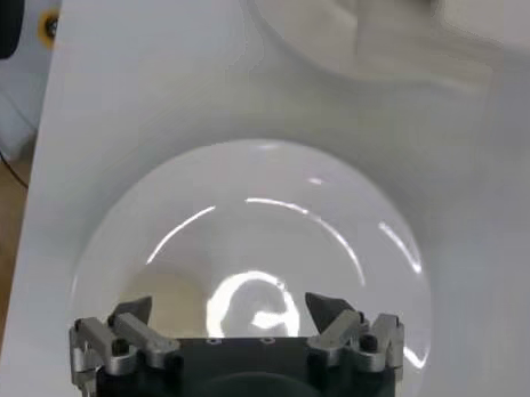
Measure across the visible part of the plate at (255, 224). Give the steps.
Physical span ~ 28.6 cm
Edges: (112, 207), (430, 305)
Apparent span = sqrt((430 - 112)**2 + (305 - 207)**2) = 333 px
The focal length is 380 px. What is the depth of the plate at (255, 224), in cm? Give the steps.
Distance from the camera = focal length * physical span / apparent span = 380 * 28.6 / 333 = 32.6 cm
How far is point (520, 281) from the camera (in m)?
0.36
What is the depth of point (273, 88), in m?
0.33
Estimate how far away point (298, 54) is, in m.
0.33
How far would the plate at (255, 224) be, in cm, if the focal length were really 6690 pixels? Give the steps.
Distance from the camera = focal length * physical span / apparent span = 6690 * 28.6 / 333 = 574.6 cm
